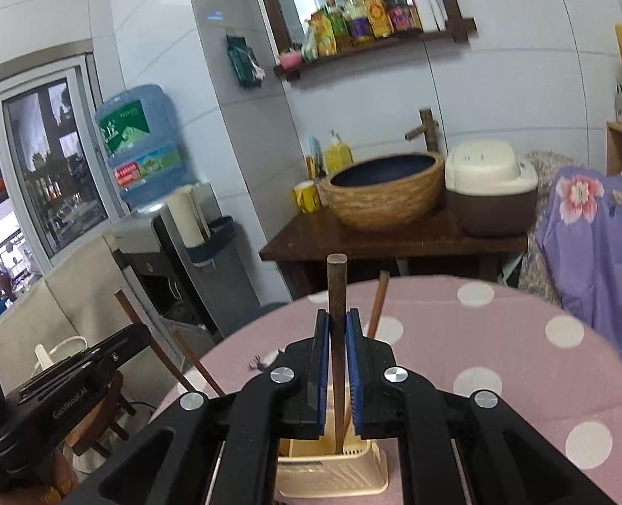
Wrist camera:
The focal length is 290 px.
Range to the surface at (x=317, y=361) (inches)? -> Around 3.5 in.
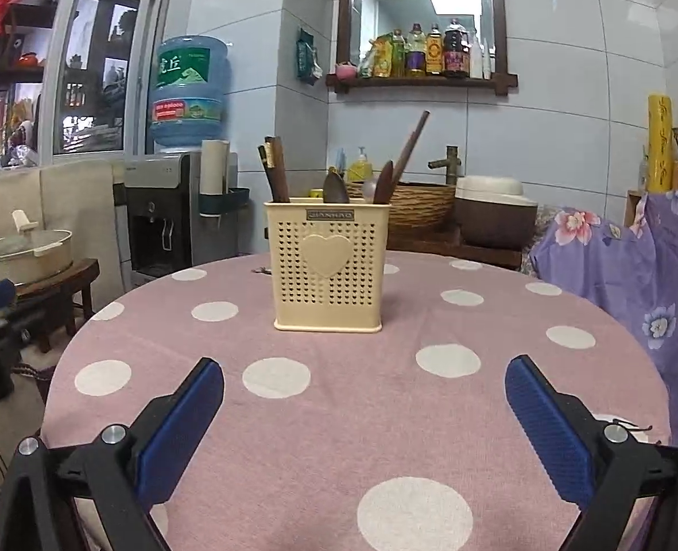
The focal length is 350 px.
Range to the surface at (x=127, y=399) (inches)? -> Around 10.7 in.
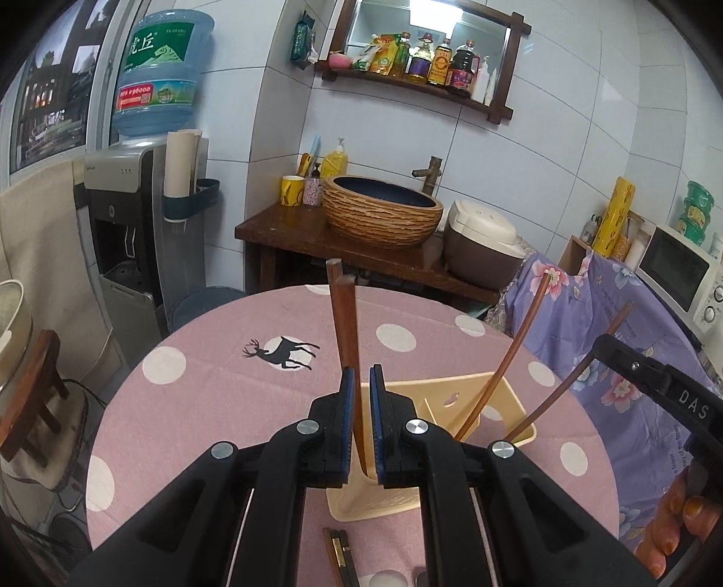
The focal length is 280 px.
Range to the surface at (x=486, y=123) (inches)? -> Around 33.0 in.
